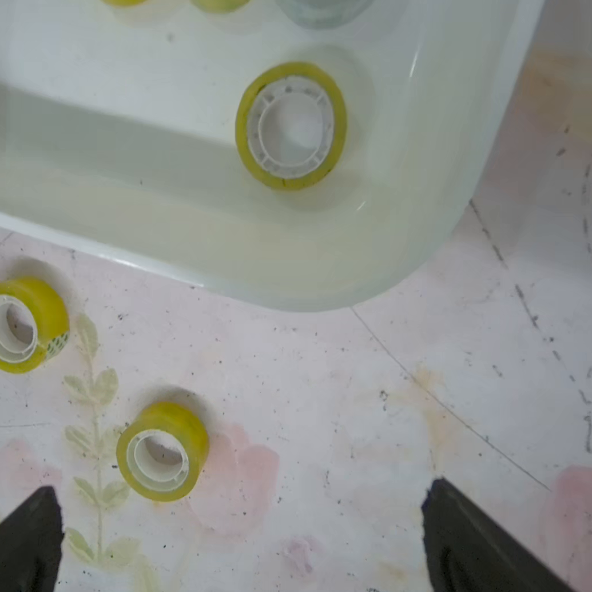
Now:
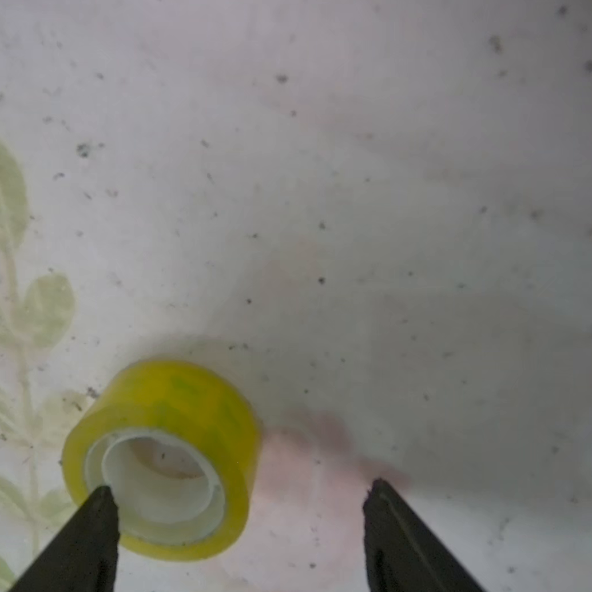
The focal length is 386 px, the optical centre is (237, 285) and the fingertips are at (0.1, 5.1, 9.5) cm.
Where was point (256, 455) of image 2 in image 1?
[205, 447]
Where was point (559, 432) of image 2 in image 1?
[335, 422]
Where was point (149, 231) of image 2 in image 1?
[148, 347]
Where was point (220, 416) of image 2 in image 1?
[187, 425]
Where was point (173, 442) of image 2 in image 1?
[163, 438]
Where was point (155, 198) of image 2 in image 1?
[150, 333]
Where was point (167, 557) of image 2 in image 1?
[161, 499]
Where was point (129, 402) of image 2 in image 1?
[145, 419]
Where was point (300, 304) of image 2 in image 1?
[213, 373]
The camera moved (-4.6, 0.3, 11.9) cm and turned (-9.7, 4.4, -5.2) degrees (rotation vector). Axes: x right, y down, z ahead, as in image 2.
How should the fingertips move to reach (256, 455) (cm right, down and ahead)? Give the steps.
Match in image 1: (205, 447)
Lens distortion: small
With the camera's turn undone = (205, 447) rotated by (9.7, -4.4, 5.2) degrees = (166, 371)
Parallax in x = 166 − 256 = -90 px
Pixels from centre = 166 − 237 = -71 px
Depth = (focal length × move right − pixels from centre × move ahead) / parallax = (386 × (-4.6) − (-71) × 11.9) / (-90) = (-1775.6 − (-844.9)) / (-90) = -930.7 / (-90) = 10.3 cm
Right of the camera ≈ 0.5 cm
Down from the camera ≈ 4.3 cm
From the fingertips = (right, down, depth) − fingertips = (0.5, 4.3, 10.3) − (0.1, 5.1, 9.5) = (0.4, -0.8, 0.8) cm
Would closing now pinch that exact spot? maybe
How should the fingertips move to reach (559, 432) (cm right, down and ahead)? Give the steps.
Match in image 1: (335, 422)
Lens distortion: small
With the camera's turn undone = (335, 422) rotated by (9.7, -4.4, 5.2) degrees = (291, 357)
Parallax in x = 291 − 559 = -268 px
Pixels from centre = 291 − 237 = 54 px
Depth = (focal length × move right − pixels from centre × move ahead) / parallax = (386 × (-4.6) − 54 × 11.9) / (-268) = (-1775.6 − 642.6) / (-268) = -2418.2 / (-268) = 9.0 cm
Right of the camera ≈ 7.6 cm
Down from the camera ≈ 3.2 cm
From the fingertips = (right, down, depth) − fingertips = (7.6, 3.2, 9.0) − (0.1, 5.1, 9.5) = (7.5, -1.9, -0.5) cm
Would closing now pinch that exact spot? no
